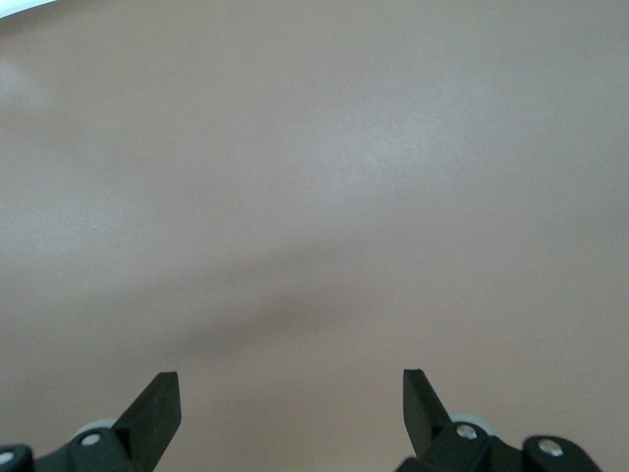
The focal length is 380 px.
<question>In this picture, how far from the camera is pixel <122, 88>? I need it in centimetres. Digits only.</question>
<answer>56.9</answer>
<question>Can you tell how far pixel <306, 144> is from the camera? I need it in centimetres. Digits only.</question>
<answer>57.0</answer>
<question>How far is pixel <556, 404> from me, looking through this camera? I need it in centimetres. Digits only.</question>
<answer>60.3</answer>
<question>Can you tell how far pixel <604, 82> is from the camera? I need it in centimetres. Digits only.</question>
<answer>53.8</answer>
